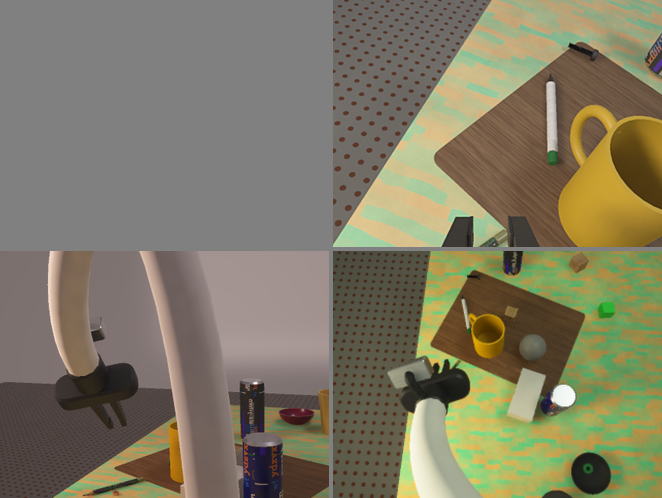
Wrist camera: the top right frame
Roughly how much farther back than the mug located at (646, 170) is the bolt located at (584, 51) in centimeters?
=> 13.7 cm
camera to the spot at pixel (568, 11) distance pls
In centimeters, please.
=> 48.5 cm
how far behind the spot at pixel (659, 223), depth-wise, is the pen located at (551, 122) in centimeters?
=> 13.0 cm
Estimate how far from the lens the spot at pixel (625, 105) is. In centimeters, please.
=> 39.1 cm
From where this photo was taken, how far away is the spot at pixel (440, 219) in centimeters?
=> 27.1 cm
How far would I have to move to get from the mug located at (646, 170) to the pen located at (551, 122) in a straight line in centimeters?
=> 10.0 cm
whats closer to the camera the spot at pixel (587, 210) or the spot at pixel (430, 83)
=> The spot at pixel (587, 210)
How far off is the spot at pixel (354, 67) from whoever took this picture in centimeters?
=> 144.5 cm
